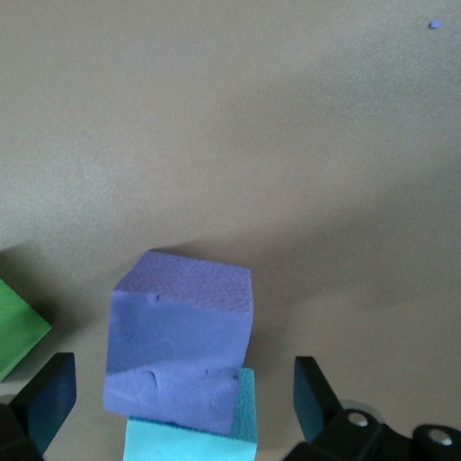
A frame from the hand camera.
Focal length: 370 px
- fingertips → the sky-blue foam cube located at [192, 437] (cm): 3
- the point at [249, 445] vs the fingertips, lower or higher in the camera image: lower
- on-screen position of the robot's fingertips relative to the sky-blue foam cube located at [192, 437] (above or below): above
